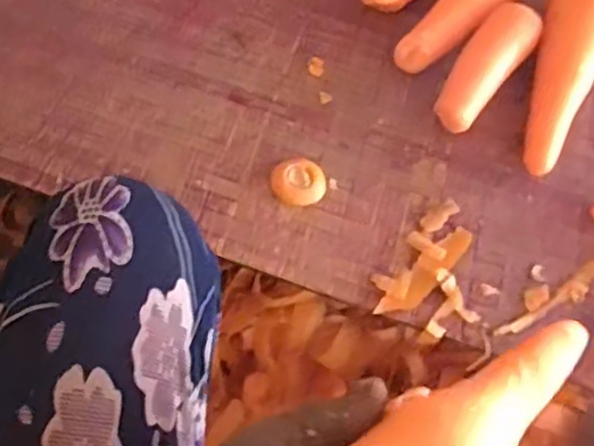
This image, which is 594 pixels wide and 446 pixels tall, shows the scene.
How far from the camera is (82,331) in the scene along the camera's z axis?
34.4cm

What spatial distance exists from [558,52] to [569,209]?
121 millimetres

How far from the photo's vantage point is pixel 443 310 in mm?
477

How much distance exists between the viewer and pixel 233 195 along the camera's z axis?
1.636ft

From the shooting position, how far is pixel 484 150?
0.541 metres

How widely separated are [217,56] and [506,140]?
230 mm

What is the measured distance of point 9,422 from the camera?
0.336 meters

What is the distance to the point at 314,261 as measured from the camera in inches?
19.01

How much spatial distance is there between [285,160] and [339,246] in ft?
0.242

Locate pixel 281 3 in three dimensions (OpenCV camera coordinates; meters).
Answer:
(-0.014, -0.185, 0.587)

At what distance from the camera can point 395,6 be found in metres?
0.576

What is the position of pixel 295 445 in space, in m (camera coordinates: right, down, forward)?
(-0.002, 0.097, 0.315)

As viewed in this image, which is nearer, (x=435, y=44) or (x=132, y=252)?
(x=132, y=252)

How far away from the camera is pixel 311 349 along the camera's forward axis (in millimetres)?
543

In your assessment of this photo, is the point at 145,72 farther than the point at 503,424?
Yes

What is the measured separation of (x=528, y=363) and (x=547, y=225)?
0.627 ft

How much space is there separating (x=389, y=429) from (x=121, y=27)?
38.8 centimetres

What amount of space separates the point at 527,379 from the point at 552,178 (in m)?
0.232

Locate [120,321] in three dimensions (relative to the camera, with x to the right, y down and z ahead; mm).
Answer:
(-90, 49, 350)

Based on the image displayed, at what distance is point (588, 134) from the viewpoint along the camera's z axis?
564 mm
